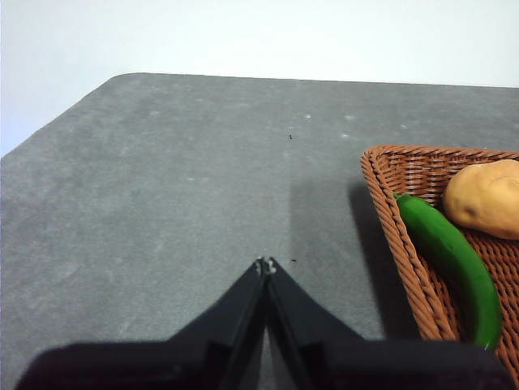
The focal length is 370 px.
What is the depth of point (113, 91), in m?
0.649
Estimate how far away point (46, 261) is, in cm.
29.8
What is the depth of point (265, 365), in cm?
23.1
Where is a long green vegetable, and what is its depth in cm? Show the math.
Position in the image: (450, 260)
Edges: (439, 274), (478, 254)
Size in the image = sqrt((478 - 439)^2 + (274 - 254)^2) = 44 px
Physical size ≈ 3.1 cm
Depth = focal length * physical size / size in the image = 370 * 3.1 / 44 = 26.1 cm
